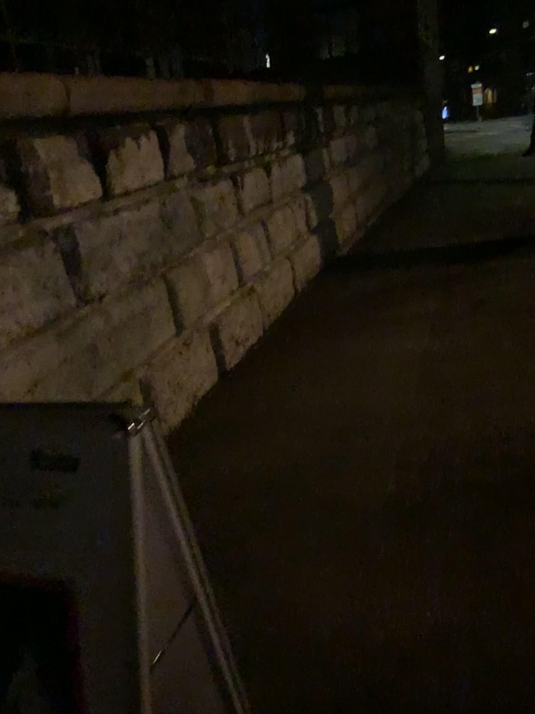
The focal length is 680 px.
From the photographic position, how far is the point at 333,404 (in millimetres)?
4027

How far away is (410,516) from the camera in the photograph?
278 cm

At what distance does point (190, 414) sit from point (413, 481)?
1558mm

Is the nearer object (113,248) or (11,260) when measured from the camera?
(11,260)

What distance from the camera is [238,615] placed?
229cm

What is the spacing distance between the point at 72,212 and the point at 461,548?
2265mm

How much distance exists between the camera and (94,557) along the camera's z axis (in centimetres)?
102

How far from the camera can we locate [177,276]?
422 centimetres

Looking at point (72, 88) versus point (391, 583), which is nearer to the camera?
point (391, 583)

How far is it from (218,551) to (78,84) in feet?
7.16

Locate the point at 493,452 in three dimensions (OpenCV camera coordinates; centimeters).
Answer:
(106, 45, 322)

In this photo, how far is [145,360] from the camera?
3.71 m

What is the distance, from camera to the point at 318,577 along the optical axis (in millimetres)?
2453

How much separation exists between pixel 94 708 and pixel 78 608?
155 millimetres

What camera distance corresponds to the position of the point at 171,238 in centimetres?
419

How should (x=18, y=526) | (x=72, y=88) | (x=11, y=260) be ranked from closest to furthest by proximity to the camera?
(x=18, y=526), (x=11, y=260), (x=72, y=88)

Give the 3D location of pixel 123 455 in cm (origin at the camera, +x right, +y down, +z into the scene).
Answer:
(-22, 15, 102)

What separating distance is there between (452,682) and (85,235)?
2.49 metres

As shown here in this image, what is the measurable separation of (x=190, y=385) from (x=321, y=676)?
8.06 ft

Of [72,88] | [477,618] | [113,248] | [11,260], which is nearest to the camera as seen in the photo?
[477,618]

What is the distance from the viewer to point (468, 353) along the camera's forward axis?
458 centimetres

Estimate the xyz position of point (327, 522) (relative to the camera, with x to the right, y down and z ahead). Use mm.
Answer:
(247, 681, 2805)

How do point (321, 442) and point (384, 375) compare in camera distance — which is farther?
point (384, 375)
